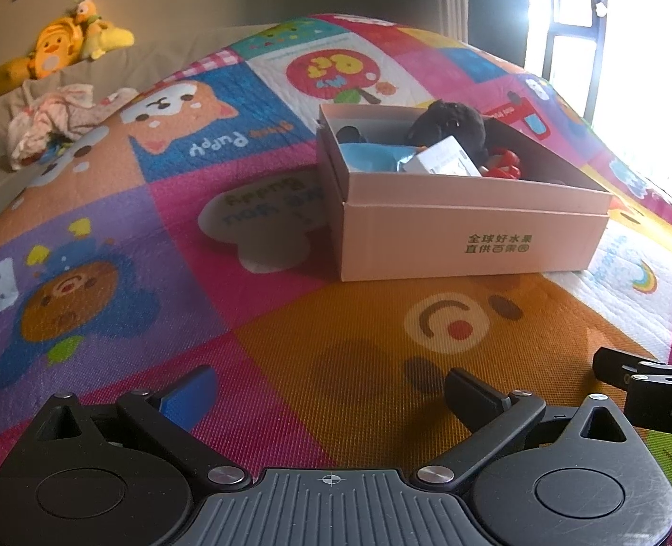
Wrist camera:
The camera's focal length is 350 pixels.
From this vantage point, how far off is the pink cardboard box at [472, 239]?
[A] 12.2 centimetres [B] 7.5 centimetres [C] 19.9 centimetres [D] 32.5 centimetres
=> [C]
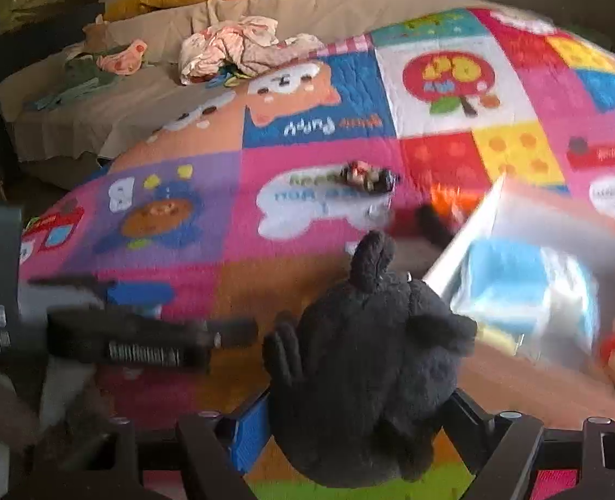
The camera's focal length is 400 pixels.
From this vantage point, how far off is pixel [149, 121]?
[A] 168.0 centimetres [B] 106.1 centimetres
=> [B]
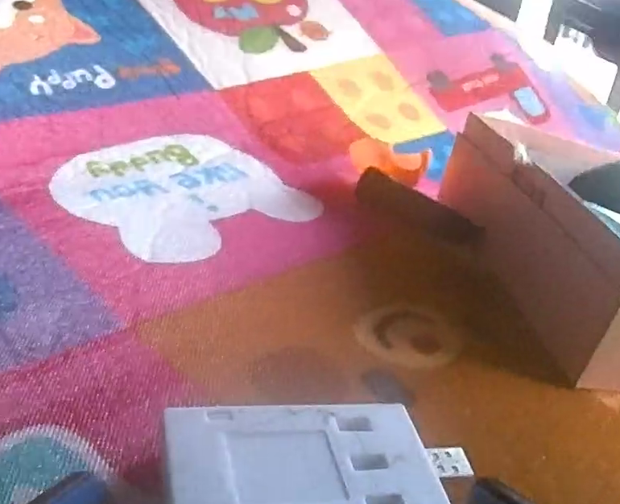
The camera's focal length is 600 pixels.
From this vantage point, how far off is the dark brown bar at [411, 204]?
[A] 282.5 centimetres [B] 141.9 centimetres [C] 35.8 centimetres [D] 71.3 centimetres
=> [C]
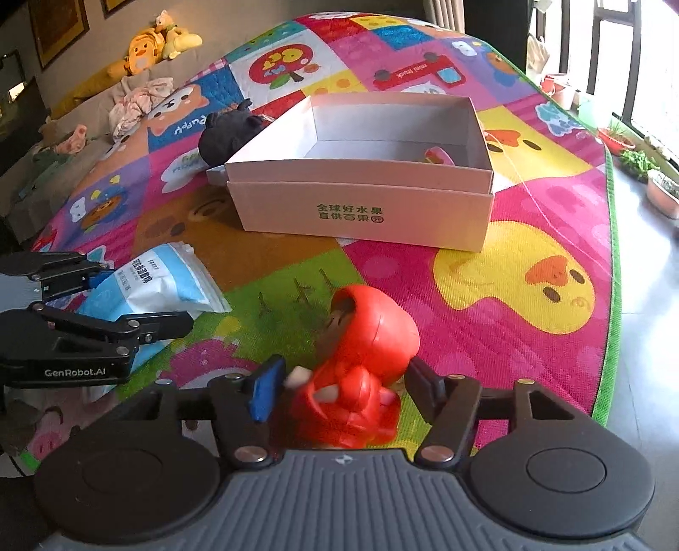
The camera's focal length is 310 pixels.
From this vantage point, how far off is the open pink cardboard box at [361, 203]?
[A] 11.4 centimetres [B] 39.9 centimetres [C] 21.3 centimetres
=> [C]
